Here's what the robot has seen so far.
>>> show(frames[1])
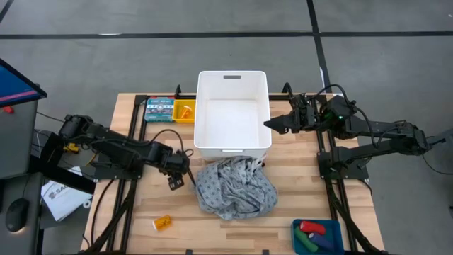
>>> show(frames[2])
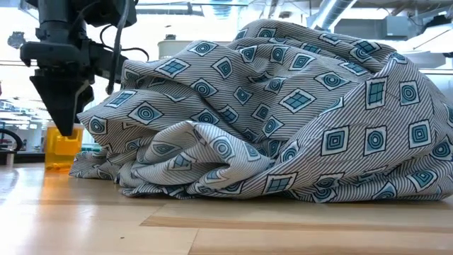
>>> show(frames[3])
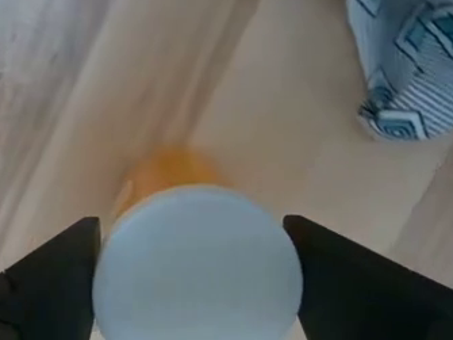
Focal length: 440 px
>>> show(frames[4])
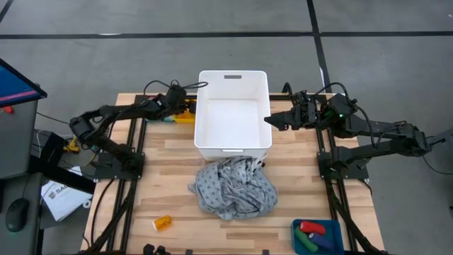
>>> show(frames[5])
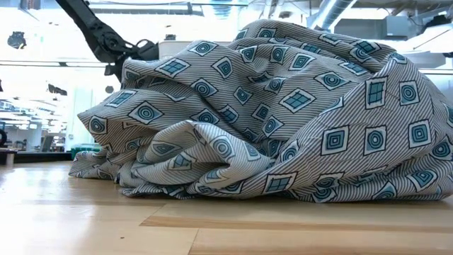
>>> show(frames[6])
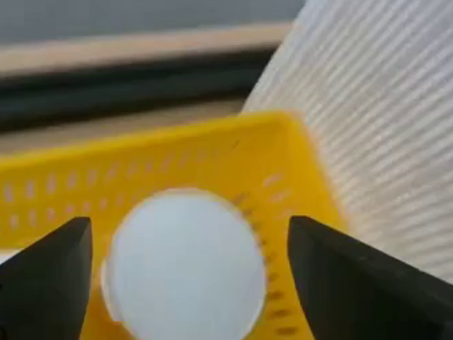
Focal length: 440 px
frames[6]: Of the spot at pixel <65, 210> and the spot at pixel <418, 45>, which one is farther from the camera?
The spot at pixel <65, 210>
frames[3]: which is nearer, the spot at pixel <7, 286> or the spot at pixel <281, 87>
The spot at pixel <7, 286>
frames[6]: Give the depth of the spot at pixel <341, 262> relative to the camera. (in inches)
3.4 inches
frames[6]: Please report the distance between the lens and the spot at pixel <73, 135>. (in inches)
7.5 inches
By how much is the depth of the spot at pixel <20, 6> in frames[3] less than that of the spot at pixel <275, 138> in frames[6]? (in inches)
1.4 inches
